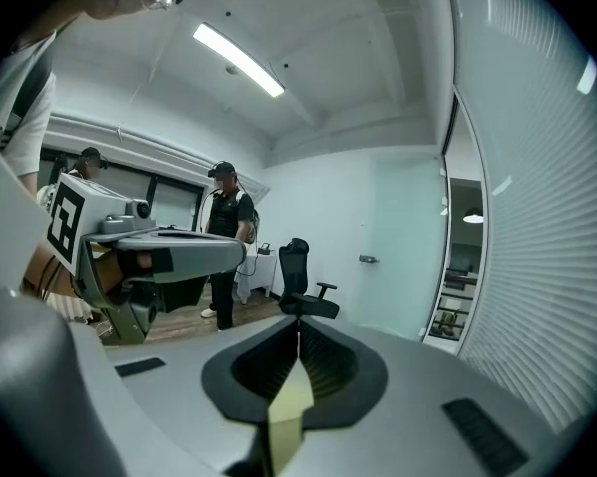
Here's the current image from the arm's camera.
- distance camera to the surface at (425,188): 129 centimetres.
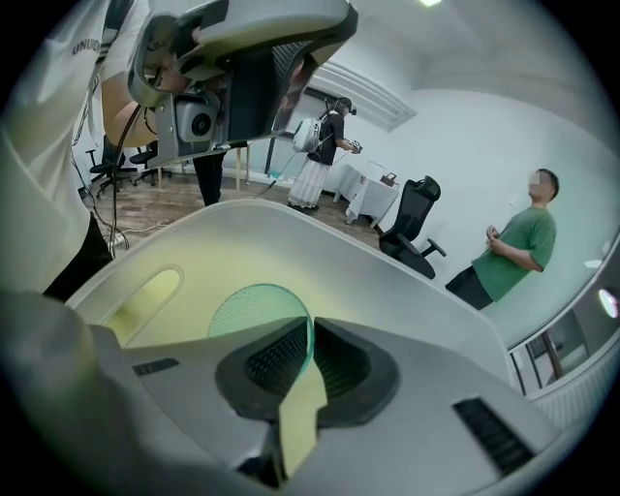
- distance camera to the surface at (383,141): 217 centimetres.
